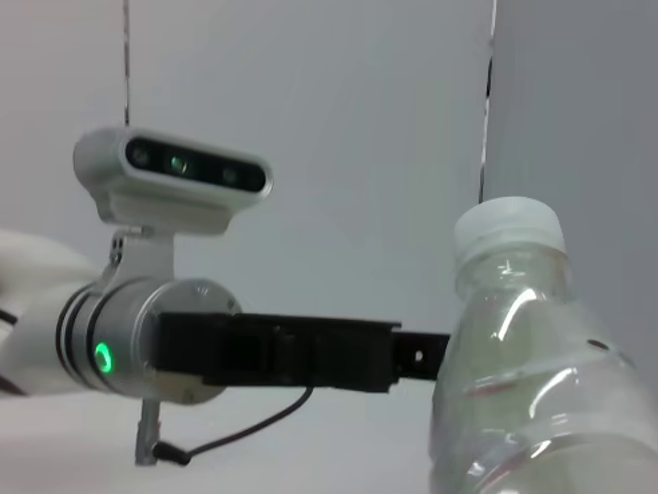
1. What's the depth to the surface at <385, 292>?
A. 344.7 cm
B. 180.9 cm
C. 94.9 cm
C. 94.9 cm
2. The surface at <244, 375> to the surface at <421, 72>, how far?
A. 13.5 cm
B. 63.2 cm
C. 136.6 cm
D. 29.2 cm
B. 63.2 cm
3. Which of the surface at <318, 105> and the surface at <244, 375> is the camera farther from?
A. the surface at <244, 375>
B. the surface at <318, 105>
B. the surface at <318, 105>
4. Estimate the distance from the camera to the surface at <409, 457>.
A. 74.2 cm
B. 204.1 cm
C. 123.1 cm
A. 74.2 cm
